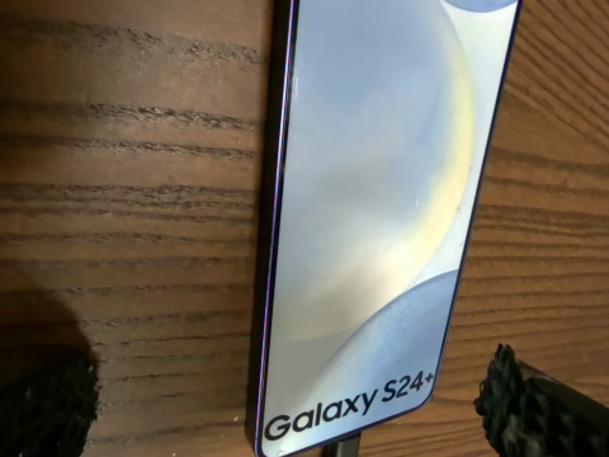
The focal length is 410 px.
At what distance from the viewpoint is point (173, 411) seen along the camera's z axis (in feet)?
0.36

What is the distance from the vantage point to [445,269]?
138 millimetres

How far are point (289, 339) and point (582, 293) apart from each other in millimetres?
185

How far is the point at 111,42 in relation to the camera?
79 millimetres

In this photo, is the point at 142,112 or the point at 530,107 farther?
the point at 530,107

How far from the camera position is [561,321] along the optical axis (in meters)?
0.22

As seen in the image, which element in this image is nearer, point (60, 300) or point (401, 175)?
point (60, 300)

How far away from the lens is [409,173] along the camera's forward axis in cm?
11.7

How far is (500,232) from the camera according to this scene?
16.5 cm

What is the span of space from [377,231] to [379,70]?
4.3cm

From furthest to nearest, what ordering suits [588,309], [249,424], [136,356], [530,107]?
[588,309]
[530,107]
[249,424]
[136,356]

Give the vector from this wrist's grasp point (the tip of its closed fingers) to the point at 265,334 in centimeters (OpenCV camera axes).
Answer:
(-0.7, -0.6, 1.6)

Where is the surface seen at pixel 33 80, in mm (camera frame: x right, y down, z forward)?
(-50, -27, 74)

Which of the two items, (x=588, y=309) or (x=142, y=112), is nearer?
(x=142, y=112)

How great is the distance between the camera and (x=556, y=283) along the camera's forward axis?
0.663ft

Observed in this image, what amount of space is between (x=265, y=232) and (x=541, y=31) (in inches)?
4.74

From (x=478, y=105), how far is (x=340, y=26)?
5.2 cm

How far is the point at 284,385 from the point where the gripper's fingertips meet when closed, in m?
0.03

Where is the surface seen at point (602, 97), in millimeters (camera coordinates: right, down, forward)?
(124, -55, 174)

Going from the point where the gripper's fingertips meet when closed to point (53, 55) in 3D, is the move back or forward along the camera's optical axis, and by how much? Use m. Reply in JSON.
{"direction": "back", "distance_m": 0.020}

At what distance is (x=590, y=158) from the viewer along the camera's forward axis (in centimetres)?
18.3

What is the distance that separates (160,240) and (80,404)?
0.129 ft

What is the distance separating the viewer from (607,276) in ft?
0.75

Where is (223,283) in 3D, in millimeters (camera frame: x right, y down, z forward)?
(-21, 14, 107)

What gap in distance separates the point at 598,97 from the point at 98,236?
195 millimetres

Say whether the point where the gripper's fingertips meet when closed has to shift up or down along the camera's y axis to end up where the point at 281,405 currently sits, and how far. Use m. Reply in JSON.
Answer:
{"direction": "down", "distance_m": 0.018}

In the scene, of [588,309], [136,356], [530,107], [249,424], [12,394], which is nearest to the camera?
[12,394]
